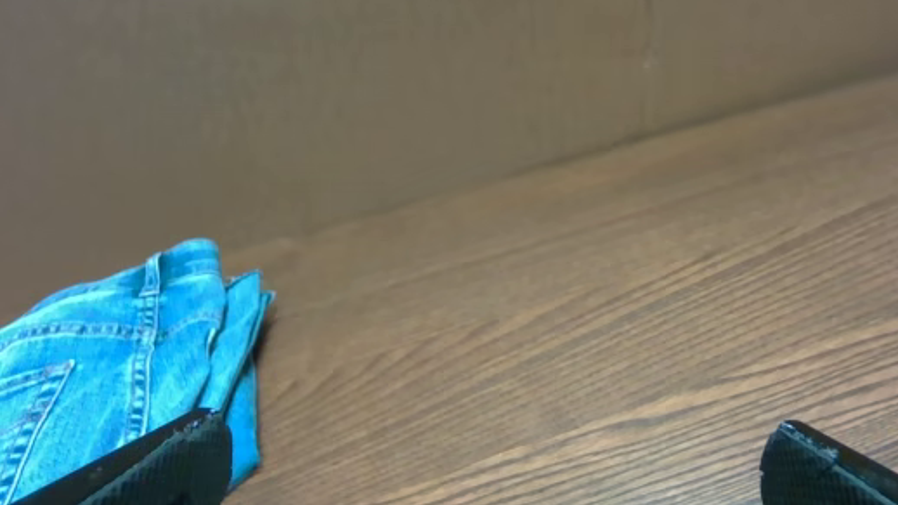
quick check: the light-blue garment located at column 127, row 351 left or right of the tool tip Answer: Left.
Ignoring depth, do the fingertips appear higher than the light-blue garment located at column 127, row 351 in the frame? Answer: No.
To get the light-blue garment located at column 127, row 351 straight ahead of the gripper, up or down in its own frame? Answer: Down.
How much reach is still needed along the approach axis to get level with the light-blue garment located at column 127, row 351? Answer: 8.9in.
